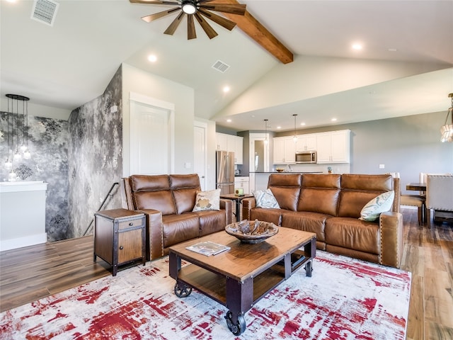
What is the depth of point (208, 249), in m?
1.925
